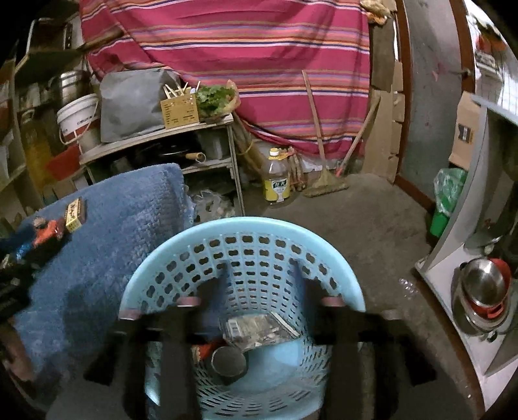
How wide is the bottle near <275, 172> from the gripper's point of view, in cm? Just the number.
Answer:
14.3
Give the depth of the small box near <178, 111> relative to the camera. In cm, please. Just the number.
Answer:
70.0
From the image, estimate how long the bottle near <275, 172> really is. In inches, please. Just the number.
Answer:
12.7
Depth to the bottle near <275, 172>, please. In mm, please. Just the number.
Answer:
1083
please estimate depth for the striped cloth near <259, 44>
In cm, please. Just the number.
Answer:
83.9
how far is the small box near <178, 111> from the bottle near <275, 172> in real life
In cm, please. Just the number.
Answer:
60.4
